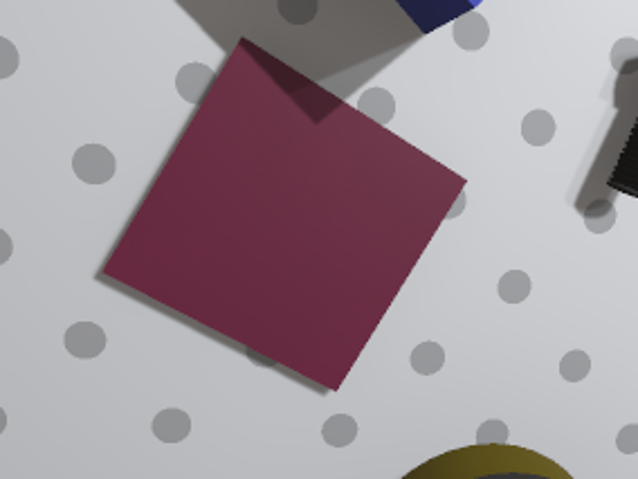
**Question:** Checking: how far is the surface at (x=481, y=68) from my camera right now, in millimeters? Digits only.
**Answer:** 155

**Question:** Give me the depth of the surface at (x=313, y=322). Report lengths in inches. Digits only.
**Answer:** 6.3

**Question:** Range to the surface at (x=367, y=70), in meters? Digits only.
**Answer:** 0.154

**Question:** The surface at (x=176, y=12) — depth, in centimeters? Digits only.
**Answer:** 15.0

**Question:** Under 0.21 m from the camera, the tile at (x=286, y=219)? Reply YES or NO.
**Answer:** YES

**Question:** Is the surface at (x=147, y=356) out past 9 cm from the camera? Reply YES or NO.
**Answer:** YES

